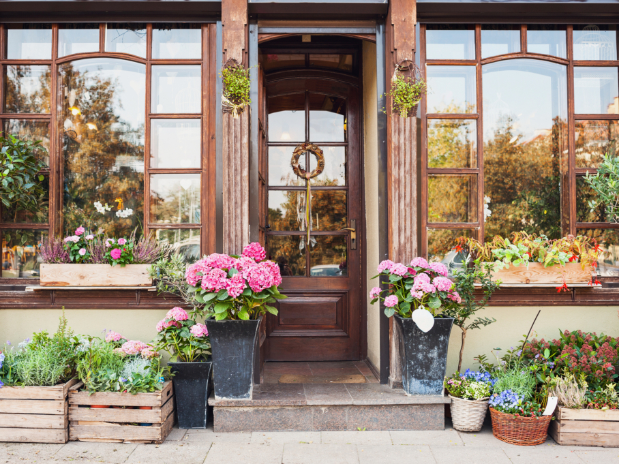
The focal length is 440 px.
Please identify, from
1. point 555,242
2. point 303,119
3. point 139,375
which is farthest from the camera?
point 303,119

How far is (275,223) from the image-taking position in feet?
15.3

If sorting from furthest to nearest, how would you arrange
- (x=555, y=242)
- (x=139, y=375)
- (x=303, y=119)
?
(x=303, y=119)
(x=555, y=242)
(x=139, y=375)

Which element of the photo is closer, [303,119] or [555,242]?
[555,242]

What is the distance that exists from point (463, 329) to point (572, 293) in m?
1.04

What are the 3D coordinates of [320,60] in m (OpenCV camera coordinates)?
(0.12, -1.82, 4.69)

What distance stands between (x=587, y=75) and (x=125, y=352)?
14.9ft

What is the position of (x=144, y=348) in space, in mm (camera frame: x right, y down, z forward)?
(-1273, 897, 3389)

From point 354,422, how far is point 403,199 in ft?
5.76

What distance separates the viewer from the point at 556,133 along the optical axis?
13.1ft

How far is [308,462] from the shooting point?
2817mm

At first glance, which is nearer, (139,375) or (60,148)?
(139,375)

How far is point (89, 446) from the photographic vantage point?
300cm

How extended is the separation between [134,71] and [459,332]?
12.0 ft

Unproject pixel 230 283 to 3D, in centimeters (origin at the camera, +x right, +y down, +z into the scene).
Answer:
(-55, 35, 307)

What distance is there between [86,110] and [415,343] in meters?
3.42

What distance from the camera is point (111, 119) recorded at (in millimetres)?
3917

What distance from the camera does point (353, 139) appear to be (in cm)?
474

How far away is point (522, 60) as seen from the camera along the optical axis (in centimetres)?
399

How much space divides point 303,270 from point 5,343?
2.73 m

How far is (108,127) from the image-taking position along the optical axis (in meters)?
3.91

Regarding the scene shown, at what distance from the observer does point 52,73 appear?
386 cm
